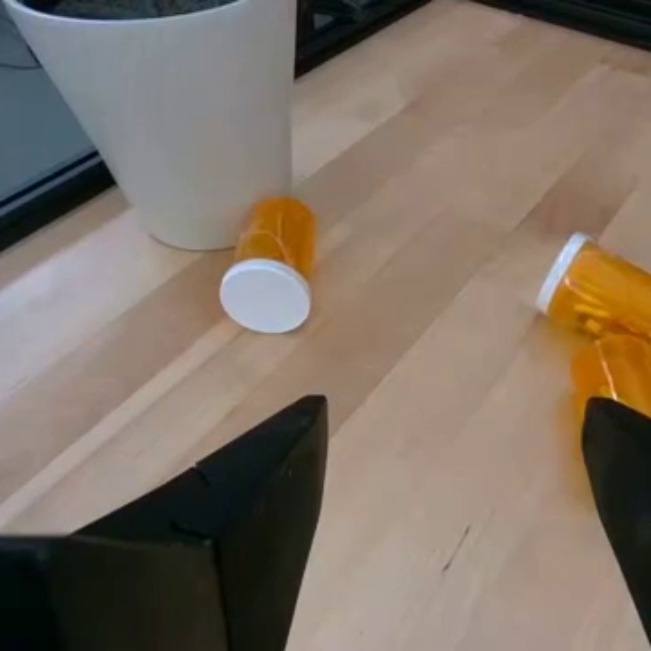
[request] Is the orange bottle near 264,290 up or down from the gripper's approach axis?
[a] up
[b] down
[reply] [b] down
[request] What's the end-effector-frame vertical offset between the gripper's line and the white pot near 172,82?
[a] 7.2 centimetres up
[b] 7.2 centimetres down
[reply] [a] 7.2 centimetres up
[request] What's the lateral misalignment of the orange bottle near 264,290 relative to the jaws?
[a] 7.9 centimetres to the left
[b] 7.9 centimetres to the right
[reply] [a] 7.9 centimetres to the left
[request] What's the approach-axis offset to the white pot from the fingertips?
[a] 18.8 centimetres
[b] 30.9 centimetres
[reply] [a] 18.8 centimetres
